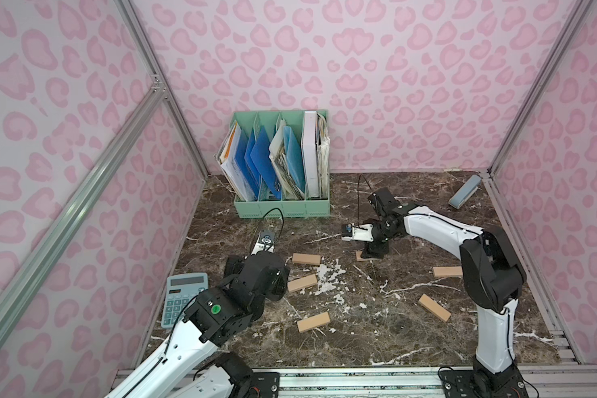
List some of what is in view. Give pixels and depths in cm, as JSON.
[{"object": "wooden block", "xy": [309, 259], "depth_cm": 98.6}, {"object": "white folder in organizer", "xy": [310, 151], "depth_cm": 96.1}, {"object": "blue folders in organizer", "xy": [256, 163], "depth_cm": 100.8}, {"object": "wooden block", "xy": [322, 319], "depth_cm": 85.8}, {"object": "green file organizer", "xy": [272, 163], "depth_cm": 97.3}]
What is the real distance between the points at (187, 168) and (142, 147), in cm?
26.0
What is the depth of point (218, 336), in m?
0.47
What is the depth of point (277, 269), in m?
0.55
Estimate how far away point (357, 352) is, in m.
0.81
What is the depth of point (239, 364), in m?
0.68
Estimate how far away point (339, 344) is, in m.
0.82
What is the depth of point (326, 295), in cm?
91.1
